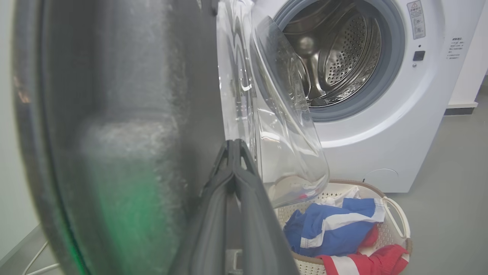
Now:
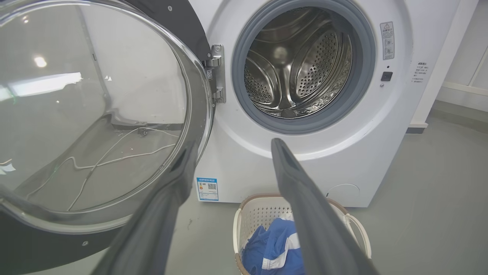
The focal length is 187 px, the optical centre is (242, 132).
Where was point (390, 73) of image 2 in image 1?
[422, 52]
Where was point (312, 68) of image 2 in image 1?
[341, 55]
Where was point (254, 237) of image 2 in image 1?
[291, 220]
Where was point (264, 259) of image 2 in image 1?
[302, 238]
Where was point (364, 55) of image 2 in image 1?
[393, 36]
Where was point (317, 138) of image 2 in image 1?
[349, 124]
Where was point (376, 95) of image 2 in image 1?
[408, 76]
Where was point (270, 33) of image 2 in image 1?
[295, 24]
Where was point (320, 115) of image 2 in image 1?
[352, 101]
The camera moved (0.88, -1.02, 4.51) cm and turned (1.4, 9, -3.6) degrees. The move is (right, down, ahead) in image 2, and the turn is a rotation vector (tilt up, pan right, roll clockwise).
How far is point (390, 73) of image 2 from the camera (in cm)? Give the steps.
Match in image 1: (422, 52)
Lens distortion: too large to triangulate
Depth ≈ 43.8 cm
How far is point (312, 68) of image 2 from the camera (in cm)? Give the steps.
Match in image 1: (341, 55)
Lens distortion: small
Corrected for the turn = (341, 55) rotated by (-1.4, -9, 3.6) degrees = (309, 70)
Parallax in x = 309 − 312 = -3 px, too small to triangulate
Depth ≈ 80.7 cm
